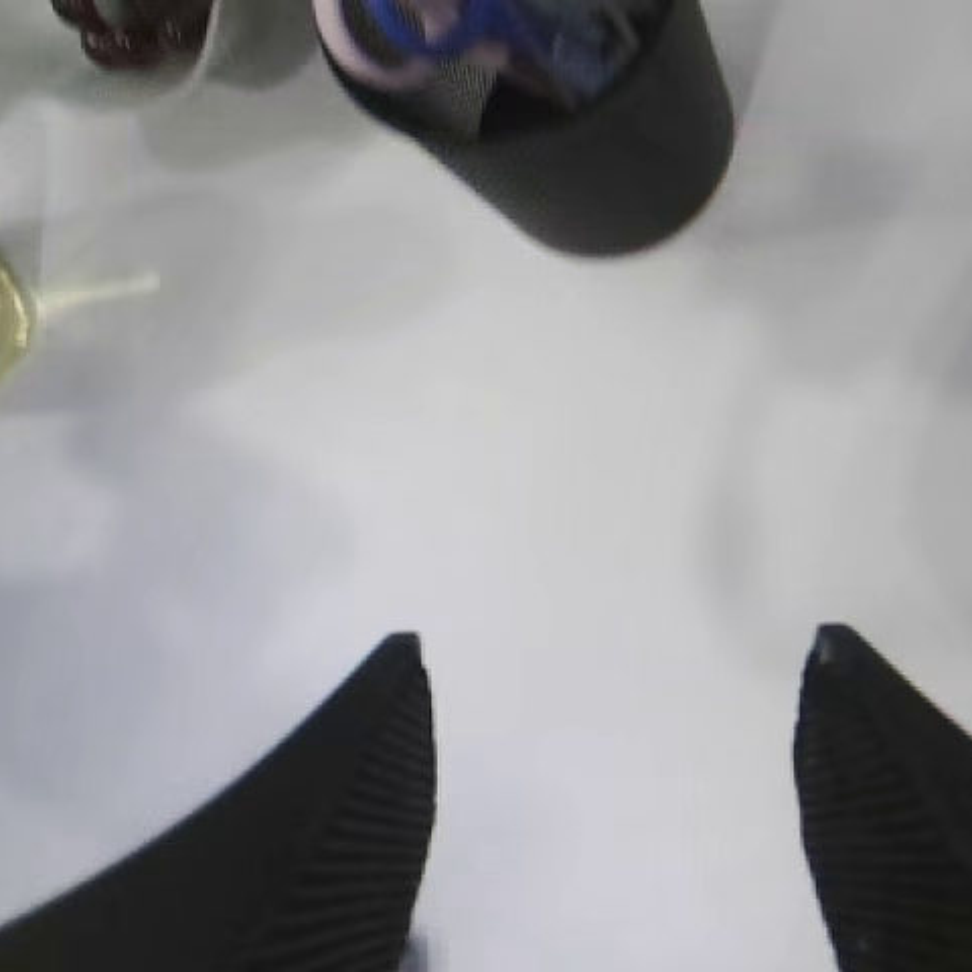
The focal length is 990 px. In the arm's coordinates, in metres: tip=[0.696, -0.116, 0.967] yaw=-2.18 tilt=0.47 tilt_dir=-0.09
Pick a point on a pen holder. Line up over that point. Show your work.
Pen holder: at (602, 181)
Going straight down, the gripper lands at: (740, 519)
Error right in the image ≈ -0.029 m
Error up in the image ≈ 0.087 m
Image right, in the arm's axes = (cos(yaw), sin(yaw)) = (cos(-2.18), sin(-2.18)) = (-0.572, -0.820)
Image up, in the arm's axes = (-sin(yaw), cos(yaw)) = (0.820, -0.572)
Move = error right × image right + error up × image up = -0.029 × (-0.572, -0.820) + 0.087 × (0.820, -0.572) = (0.088, -0.026) m
Target = tip + move = (0.696, -0.116) + (0.088, -0.026) = (0.784, -0.142) m
Distance to move = √(0.088² + (-0.026)²) = 0.092 m
Lined up before moving (within 0.02 m)? 0.092 ≥ 0.02, so no
